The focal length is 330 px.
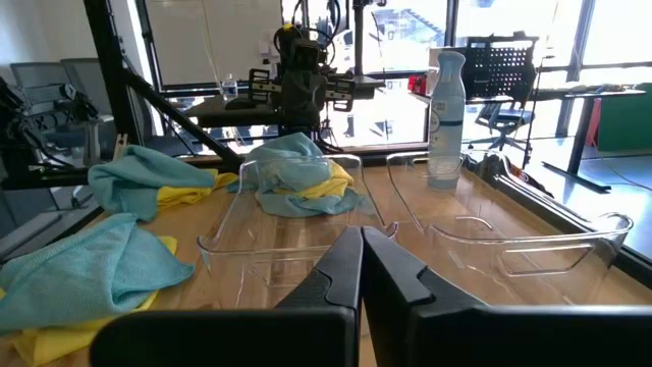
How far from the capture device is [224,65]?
127.22 inches

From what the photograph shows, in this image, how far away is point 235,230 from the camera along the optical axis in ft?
1.664

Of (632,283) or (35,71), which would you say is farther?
(35,71)

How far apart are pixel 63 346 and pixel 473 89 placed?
260.2cm

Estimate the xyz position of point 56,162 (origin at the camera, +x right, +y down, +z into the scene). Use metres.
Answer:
(-0.661, -0.055, 0.788)

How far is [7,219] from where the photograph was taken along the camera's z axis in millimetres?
2252

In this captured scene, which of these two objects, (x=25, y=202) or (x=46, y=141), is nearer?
(x=46, y=141)

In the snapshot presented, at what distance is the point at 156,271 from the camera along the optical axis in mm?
371

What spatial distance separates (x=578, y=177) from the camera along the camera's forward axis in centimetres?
306.8

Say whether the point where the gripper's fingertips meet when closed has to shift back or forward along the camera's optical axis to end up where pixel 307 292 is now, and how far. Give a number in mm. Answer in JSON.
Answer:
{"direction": "back", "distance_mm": 45}

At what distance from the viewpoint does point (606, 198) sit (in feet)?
8.767

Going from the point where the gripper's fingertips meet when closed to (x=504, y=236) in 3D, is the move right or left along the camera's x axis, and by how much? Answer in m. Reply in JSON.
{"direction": "right", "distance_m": 0.236}

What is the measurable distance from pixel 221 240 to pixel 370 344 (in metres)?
0.275

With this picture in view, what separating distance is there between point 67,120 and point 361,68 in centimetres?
127.3

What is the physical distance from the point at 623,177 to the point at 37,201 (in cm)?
502.3

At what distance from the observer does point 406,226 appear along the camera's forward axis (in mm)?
499

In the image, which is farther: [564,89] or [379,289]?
[564,89]

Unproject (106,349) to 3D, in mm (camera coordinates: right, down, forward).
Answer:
(-24, 17, 34)

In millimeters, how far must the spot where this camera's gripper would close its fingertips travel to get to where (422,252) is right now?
346

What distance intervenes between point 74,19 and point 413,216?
3391 mm

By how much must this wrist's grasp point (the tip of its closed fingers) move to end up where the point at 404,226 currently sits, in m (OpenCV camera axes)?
(0.101, 0.044, 0.390)

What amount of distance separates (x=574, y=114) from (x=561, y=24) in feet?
3.547

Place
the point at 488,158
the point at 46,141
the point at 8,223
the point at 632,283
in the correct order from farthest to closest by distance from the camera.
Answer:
the point at 8,223, the point at 46,141, the point at 488,158, the point at 632,283

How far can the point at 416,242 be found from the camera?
457 mm

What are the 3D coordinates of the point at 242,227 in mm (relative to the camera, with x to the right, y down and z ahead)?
(-137, 66, 513)

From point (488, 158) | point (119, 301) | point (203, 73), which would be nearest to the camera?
point (119, 301)

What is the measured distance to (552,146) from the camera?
380.2 centimetres
